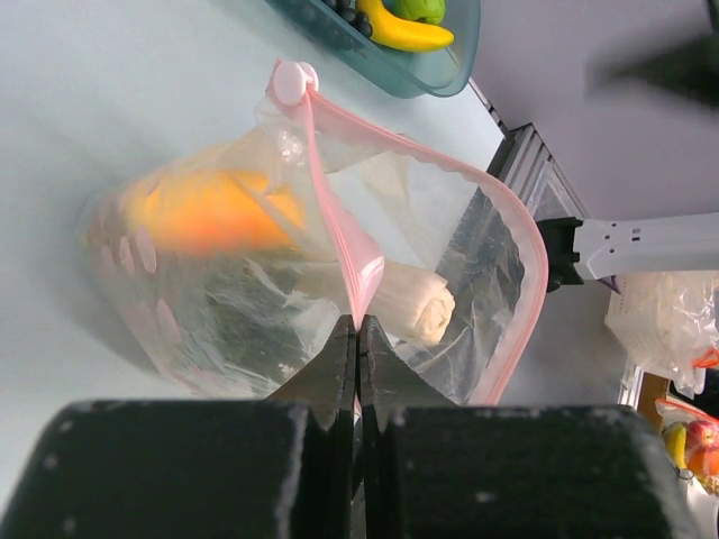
Kindly provide the distance between the spot at 677,462 and the spot at 16,319. (Unit: inches) Format: JSON
=> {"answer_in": 54.9}
Depth of the spot at 676,318 from the viewer (inches)? Format: JSON
=> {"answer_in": 28.5}
Need the farther of the spot at 34,42 and the spot at 703,143 from the camera. Format: JSON
=> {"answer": "spot at 703,143"}
Is the spot at 570,47 more than 58 in from where the picture was taken? Format: JSON
=> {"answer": false}
Is the spot at 16,319 nearer to the camera than the spot at 677,462, or the other way round? Format: JSON
=> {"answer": "spot at 16,319"}
